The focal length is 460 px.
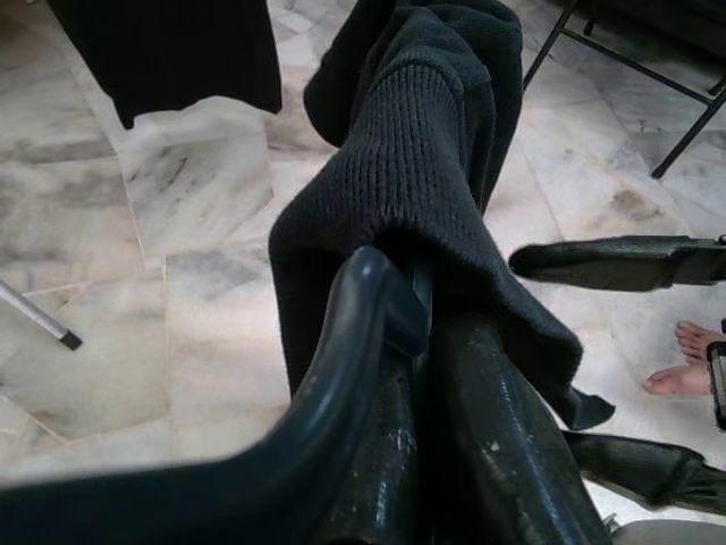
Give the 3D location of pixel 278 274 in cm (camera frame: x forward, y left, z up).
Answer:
(10.3, 2.0, -0.1)

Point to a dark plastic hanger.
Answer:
(340,376)

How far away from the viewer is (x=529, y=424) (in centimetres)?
6.2

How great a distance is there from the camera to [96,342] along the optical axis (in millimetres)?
877

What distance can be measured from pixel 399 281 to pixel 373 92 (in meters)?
0.073

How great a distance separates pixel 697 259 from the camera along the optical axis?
170mm

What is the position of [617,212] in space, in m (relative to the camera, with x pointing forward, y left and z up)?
(1.119, -0.608, 0.141)

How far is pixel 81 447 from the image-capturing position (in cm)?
78.6

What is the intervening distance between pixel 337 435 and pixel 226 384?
845mm

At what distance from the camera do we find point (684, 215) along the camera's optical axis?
1.132 meters

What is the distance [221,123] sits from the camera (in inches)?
46.07

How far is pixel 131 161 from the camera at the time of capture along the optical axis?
1.094 m

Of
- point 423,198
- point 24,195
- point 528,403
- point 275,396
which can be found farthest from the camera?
point 24,195

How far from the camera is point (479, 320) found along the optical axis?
7.5cm

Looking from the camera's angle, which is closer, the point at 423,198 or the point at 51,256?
the point at 423,198

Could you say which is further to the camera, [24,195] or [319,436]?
[24,195]

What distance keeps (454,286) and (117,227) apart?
3.548ft
